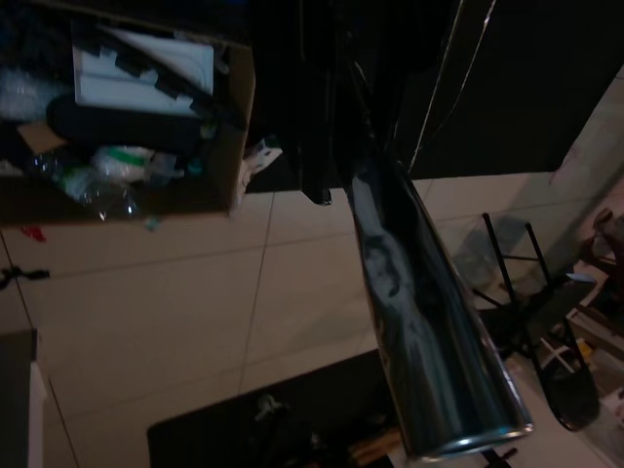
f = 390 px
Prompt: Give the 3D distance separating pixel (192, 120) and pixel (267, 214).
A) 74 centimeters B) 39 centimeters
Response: B

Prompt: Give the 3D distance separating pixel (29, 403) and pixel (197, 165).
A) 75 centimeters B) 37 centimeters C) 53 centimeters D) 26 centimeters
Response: C

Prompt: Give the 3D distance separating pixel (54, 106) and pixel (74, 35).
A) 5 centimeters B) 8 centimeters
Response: B

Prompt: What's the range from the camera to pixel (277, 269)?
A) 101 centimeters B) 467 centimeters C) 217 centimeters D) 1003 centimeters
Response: A

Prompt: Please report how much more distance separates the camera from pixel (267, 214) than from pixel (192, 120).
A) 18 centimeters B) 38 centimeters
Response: B

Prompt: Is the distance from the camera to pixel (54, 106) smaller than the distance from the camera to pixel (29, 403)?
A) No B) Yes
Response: B

